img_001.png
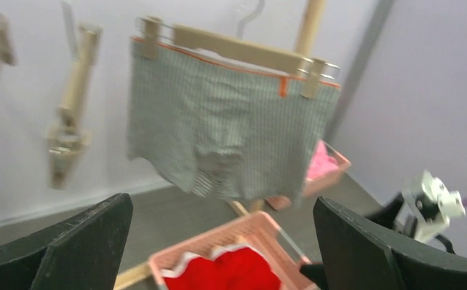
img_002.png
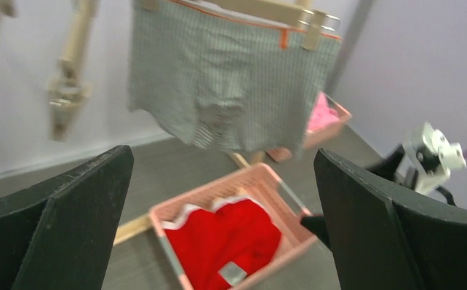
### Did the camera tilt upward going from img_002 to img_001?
yes

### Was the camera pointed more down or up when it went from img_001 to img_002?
down

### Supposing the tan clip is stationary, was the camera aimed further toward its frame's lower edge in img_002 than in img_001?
yes

